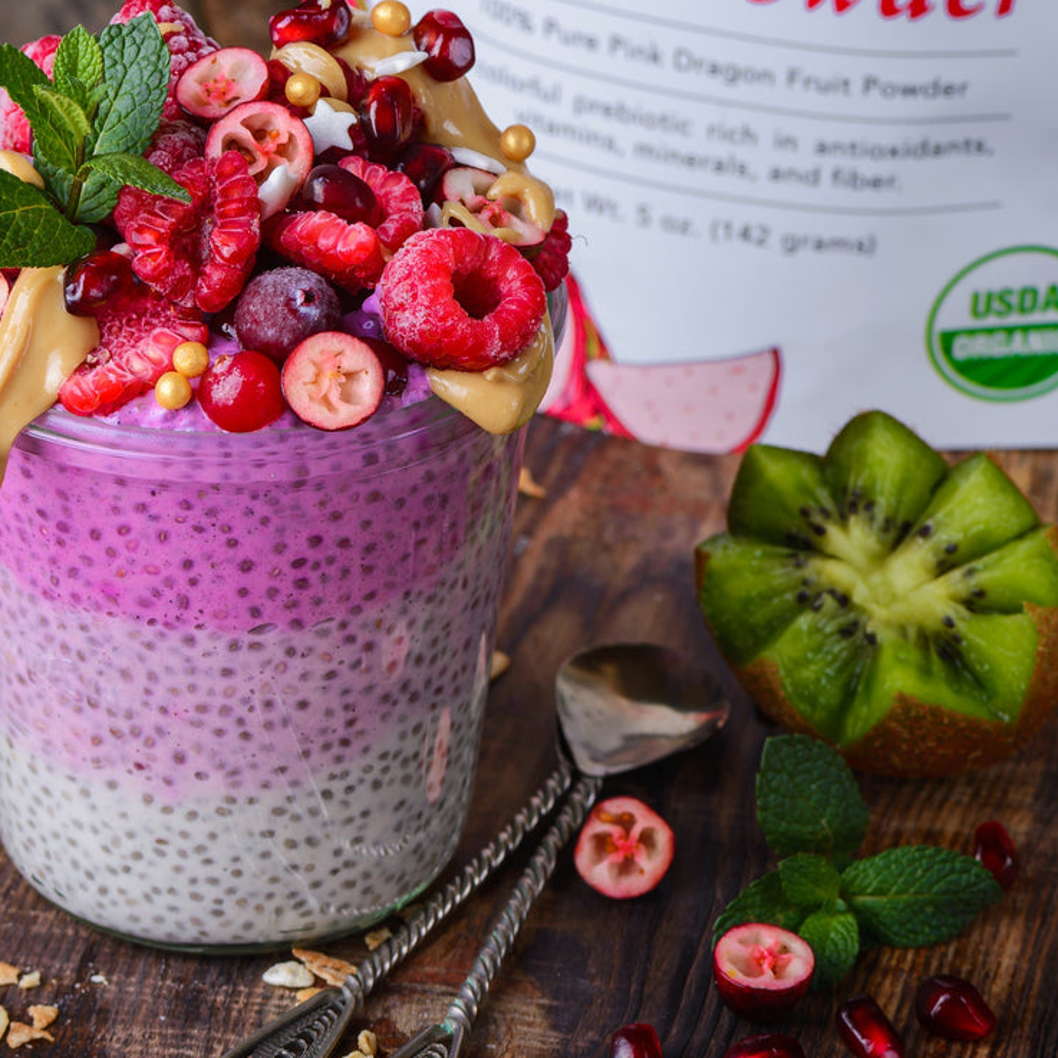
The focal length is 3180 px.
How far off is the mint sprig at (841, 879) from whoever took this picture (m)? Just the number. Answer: 0.441
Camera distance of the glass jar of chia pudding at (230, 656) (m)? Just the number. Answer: 0.412
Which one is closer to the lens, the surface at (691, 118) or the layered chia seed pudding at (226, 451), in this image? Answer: layered chia seed pudding at (226, 451)
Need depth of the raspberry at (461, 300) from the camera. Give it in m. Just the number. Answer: 0.396
